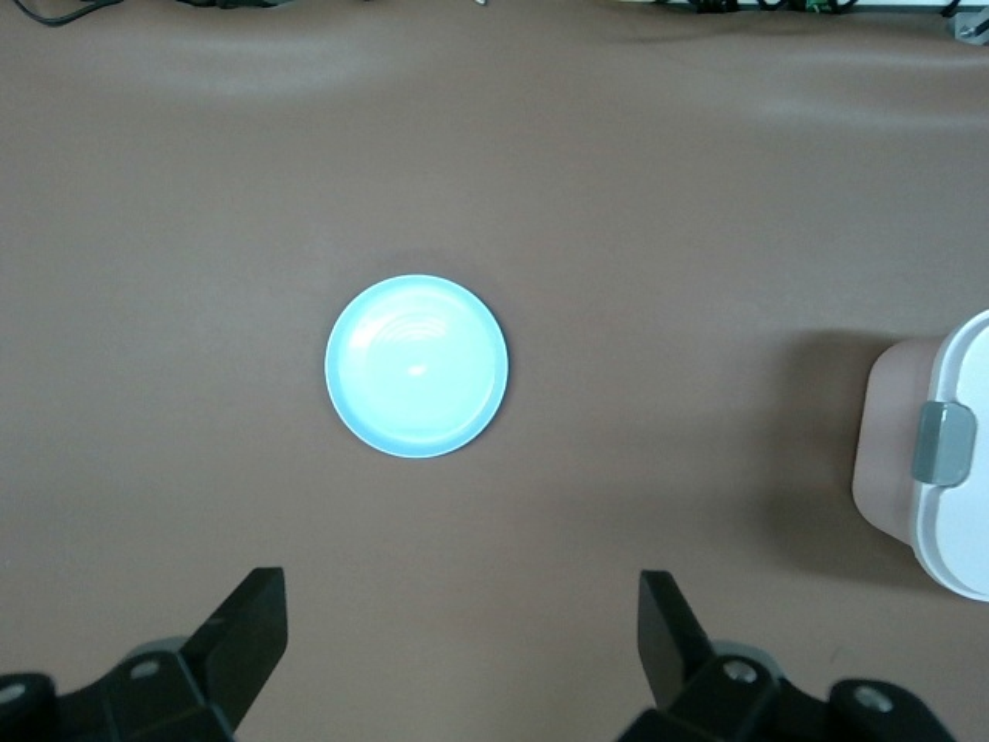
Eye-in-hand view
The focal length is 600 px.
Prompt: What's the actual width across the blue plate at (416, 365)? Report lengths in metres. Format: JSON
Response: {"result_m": 0.190}

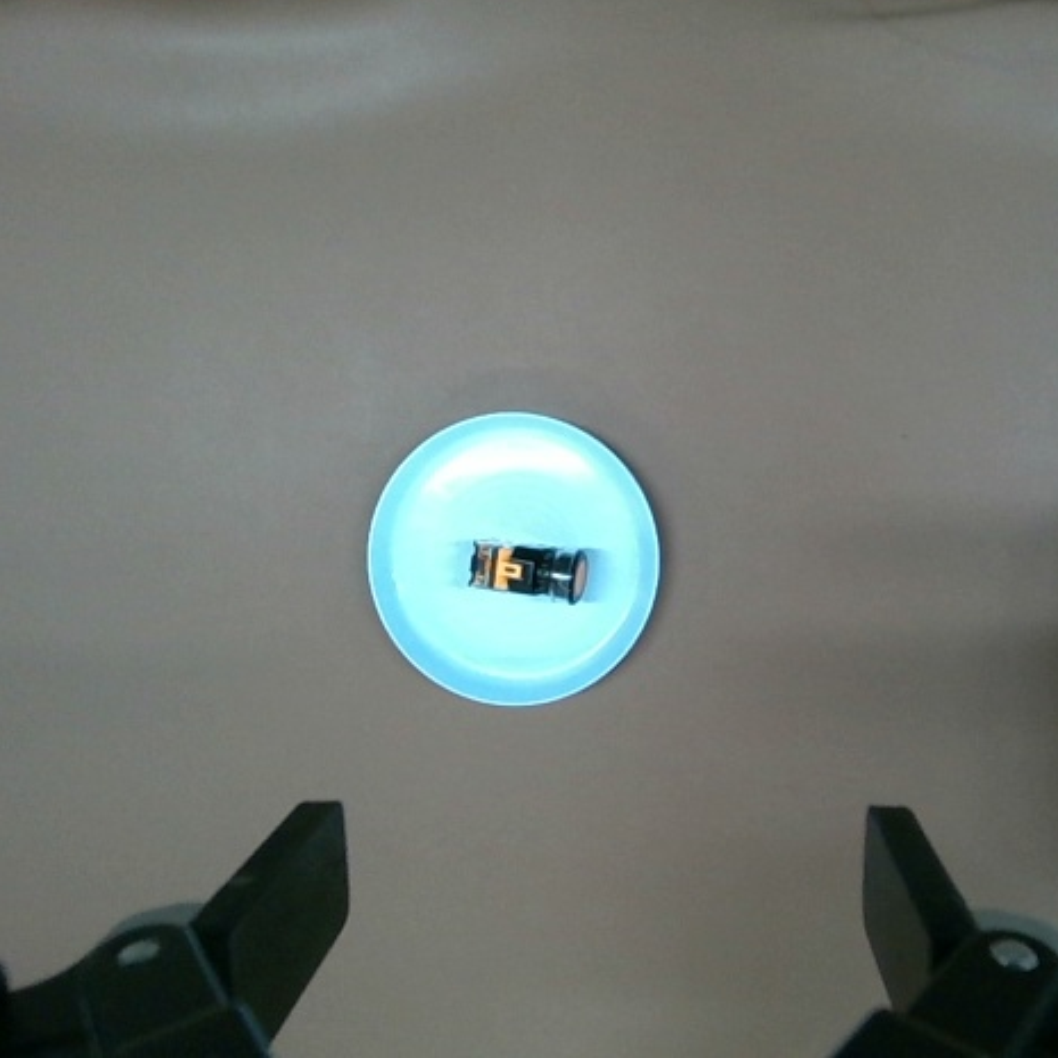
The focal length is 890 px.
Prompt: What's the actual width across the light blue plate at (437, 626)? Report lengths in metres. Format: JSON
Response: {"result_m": 0.189}

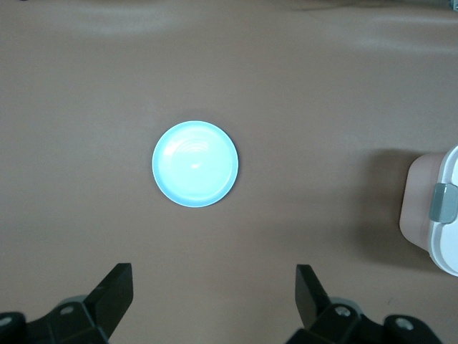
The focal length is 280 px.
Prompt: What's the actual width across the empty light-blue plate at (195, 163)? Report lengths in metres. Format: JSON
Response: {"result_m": 0.189}

